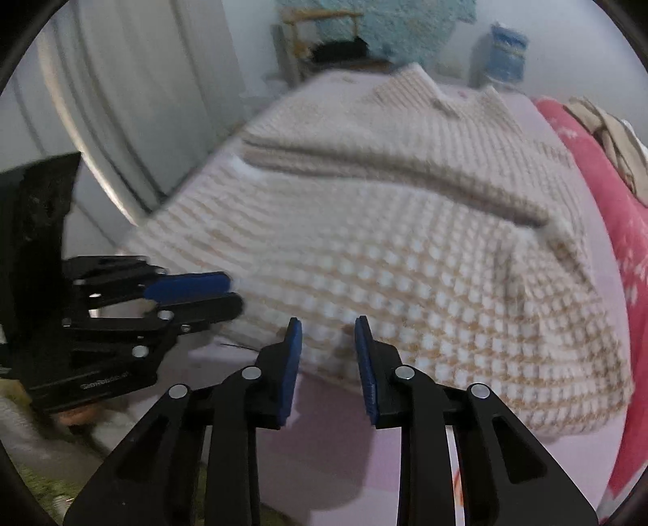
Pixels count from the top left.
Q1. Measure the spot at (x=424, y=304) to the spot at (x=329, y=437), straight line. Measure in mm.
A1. The distance is about 95 mm.

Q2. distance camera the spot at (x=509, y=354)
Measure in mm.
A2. Depth: 109 mm.

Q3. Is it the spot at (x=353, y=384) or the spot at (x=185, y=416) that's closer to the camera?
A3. The spot at (x=185, y=416) is closer to the camera.

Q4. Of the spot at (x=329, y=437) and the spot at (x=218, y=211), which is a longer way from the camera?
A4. It's the spot at (x=218, y=211).

